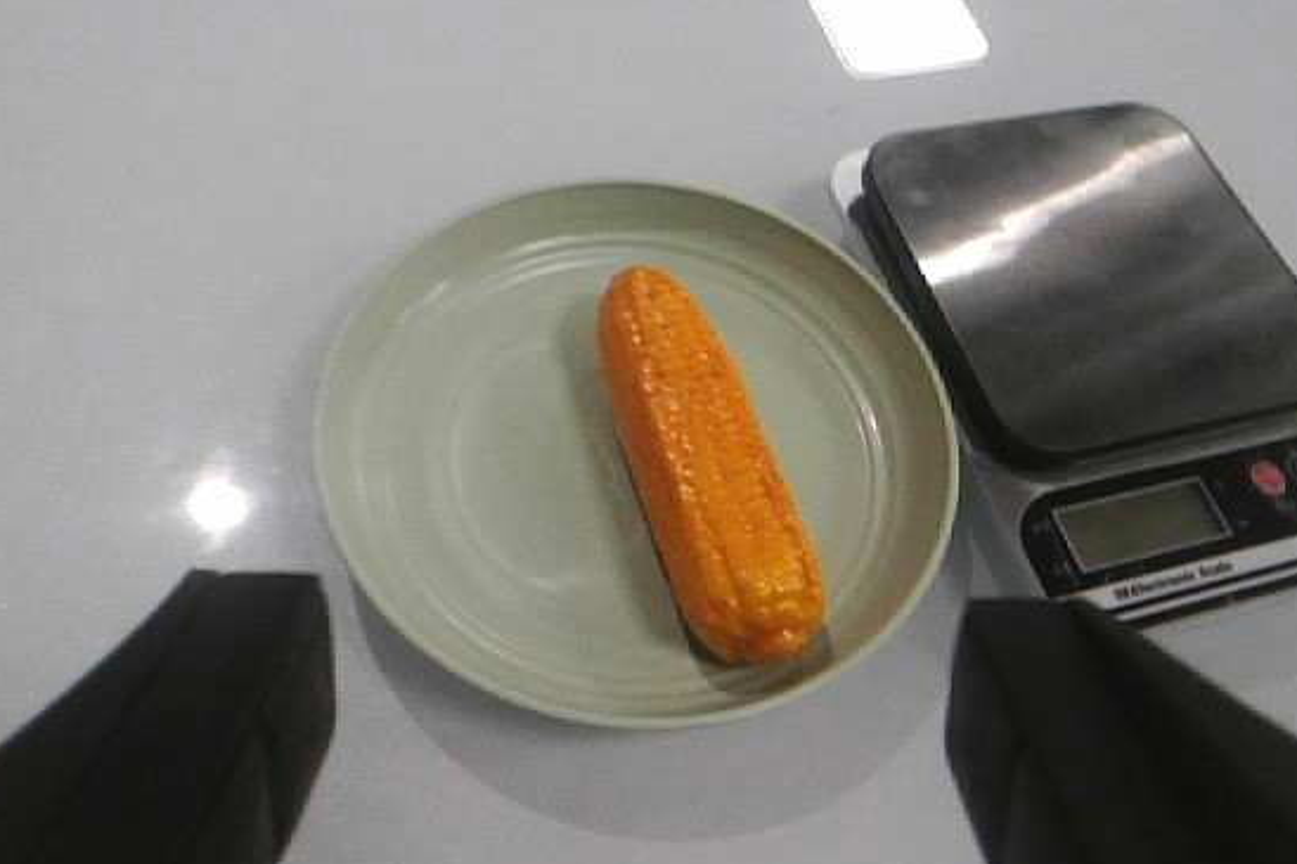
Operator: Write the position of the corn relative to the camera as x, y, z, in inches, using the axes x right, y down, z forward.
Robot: (0.7, 1.2, 12.8)
